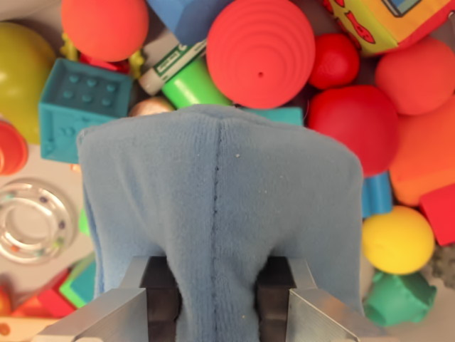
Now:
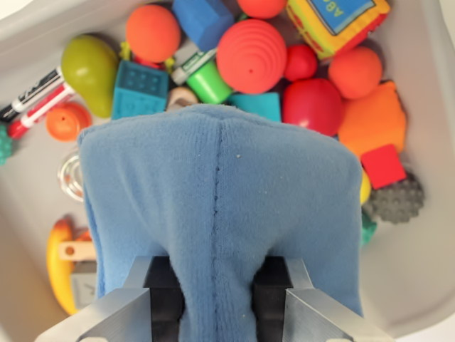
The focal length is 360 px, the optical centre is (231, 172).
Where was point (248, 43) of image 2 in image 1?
[256, 29]
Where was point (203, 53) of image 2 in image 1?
[187, 47]
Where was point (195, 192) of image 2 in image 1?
moved
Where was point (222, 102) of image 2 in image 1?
hidden
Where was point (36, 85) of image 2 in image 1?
out of view
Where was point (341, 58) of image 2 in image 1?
[400, 54]
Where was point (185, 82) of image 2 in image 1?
[161, 91]
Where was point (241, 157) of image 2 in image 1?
moved
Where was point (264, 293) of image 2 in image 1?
moved
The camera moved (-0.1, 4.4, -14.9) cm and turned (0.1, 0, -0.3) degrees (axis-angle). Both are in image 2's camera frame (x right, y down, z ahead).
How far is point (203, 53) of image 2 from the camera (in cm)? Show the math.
In image 1: (187, 47)
Lens distortion: small
Without the rotation = (187, 47) rotated by (-0.1, 0, 0.3) degrees = (188, 47)
Shift in x = 188 - 203 = -15 px
Pixels from centre = 188 - 231 = -43 px
Depth = (focal length * move right - pixels from centre * move ahead) / shift = (360 * (-0.1) - (-43) * (-14.9)) / (-15) = (-36 - 640.7) / (-15) = -676.7 / (-15) = 45.1 cm
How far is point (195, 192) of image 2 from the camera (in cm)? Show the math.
In image 1: it moved, so can't triangulate
Depth ~ 10.1 cm
